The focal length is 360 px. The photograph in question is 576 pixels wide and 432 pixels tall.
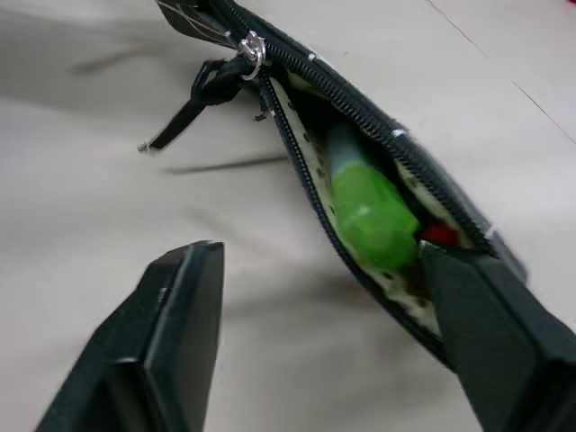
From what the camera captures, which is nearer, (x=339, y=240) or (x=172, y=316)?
(x=172, y=316)

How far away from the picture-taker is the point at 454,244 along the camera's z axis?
9.9 cm

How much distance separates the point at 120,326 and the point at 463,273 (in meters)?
0.070

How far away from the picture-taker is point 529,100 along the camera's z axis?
27.5 centimetres

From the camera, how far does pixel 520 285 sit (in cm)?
6.8

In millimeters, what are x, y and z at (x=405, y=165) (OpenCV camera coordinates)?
(36, -15, 103)

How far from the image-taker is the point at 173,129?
16.8 cm

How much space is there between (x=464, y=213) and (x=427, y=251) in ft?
0.052

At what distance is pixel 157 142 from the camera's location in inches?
7.11

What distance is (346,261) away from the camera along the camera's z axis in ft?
0.394

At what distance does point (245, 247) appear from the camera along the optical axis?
0.597 ft

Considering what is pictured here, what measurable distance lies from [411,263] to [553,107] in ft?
0.846

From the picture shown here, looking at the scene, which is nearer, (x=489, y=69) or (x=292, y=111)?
(x=292, y=111)

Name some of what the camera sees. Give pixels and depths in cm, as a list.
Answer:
- highlighter (373, 216): 10.8 cm

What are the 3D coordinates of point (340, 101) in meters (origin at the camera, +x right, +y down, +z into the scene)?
(0.019, -0.036, 0.113)

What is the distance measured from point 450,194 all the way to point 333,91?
48 mm

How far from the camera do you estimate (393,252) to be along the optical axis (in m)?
0.108
